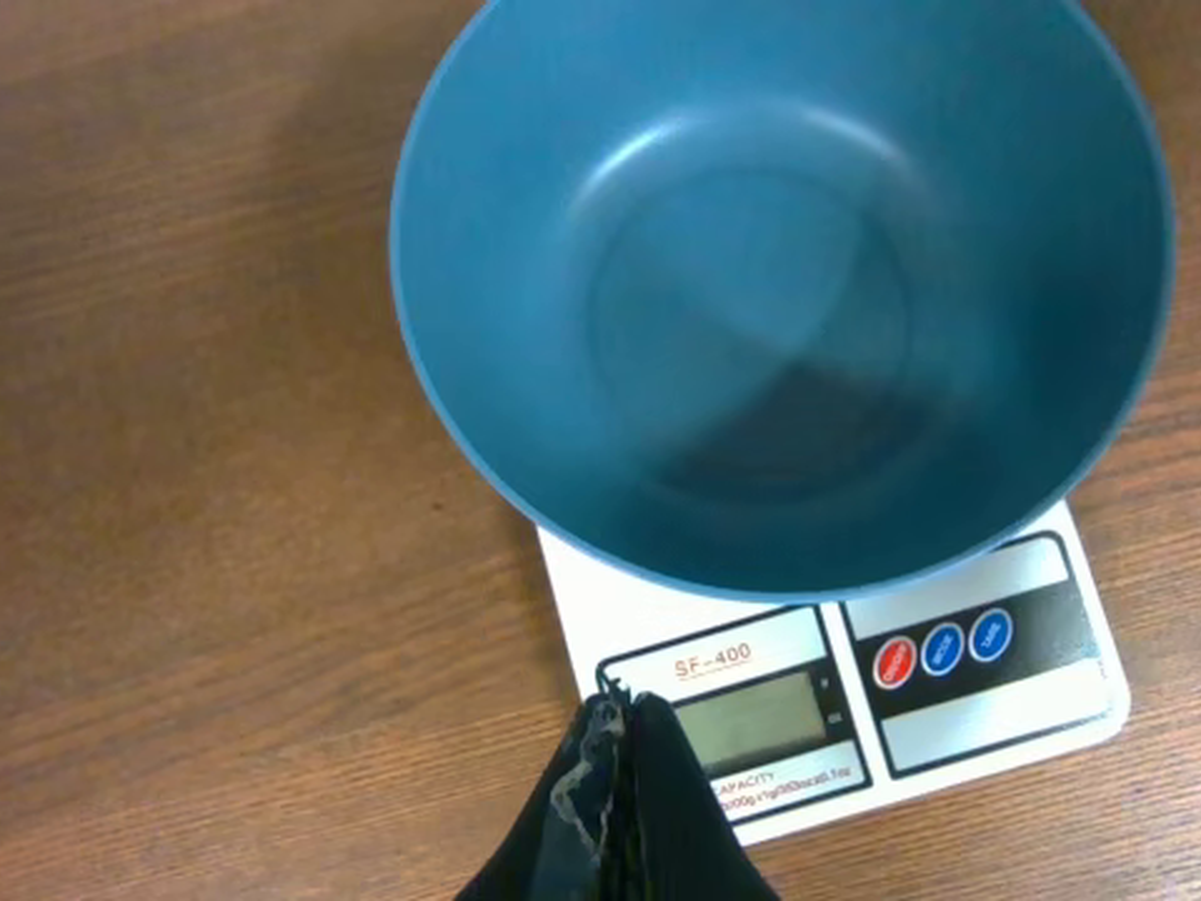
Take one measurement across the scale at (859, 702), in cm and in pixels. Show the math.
True size ≈ 15.6 cm
Edges: (582, 691), (1119, 663)
Size in pixels = sqrt((1119 - 582)^2 + (691 - 663)^2) = 538 px
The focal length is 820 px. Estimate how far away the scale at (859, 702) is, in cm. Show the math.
Depth = focal length * true size / size in pixels = 820 * 15.6 / 538 = 23.8 cm
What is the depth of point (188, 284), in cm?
29.6
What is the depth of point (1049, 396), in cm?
19.0
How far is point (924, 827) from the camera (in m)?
0.243
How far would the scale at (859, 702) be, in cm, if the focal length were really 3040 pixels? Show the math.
Depth = focal length * true size / size in pixels = 3040 * 15.6 / 538 = 88.1 cm
